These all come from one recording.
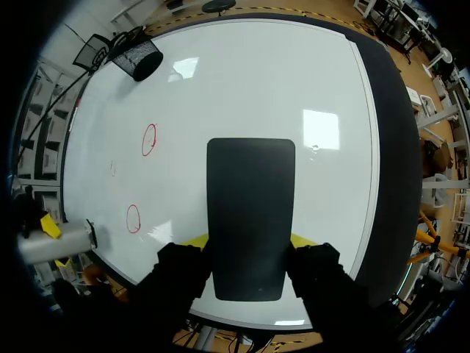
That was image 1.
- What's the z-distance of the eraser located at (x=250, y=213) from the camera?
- 84 millimetres
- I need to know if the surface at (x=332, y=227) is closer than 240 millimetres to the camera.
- Yes
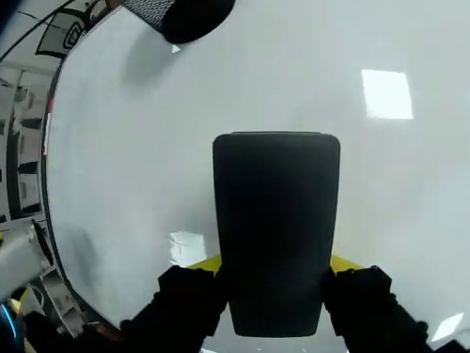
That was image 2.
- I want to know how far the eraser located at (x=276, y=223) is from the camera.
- 77 millimetres
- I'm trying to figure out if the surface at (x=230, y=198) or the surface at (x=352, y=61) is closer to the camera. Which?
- The surface at (x=230, y=198)
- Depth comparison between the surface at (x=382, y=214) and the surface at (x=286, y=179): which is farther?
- The surface at (x=382, y=214)
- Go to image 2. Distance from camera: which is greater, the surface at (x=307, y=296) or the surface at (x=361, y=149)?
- The surface at (x=361, y=149)
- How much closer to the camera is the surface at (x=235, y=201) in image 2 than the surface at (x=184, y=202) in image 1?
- 114 millimetres
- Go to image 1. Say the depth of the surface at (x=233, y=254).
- 85 millimetres
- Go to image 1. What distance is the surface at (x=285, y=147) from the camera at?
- 81 millimetres
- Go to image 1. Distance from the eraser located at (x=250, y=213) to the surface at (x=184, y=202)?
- 139 millimetres
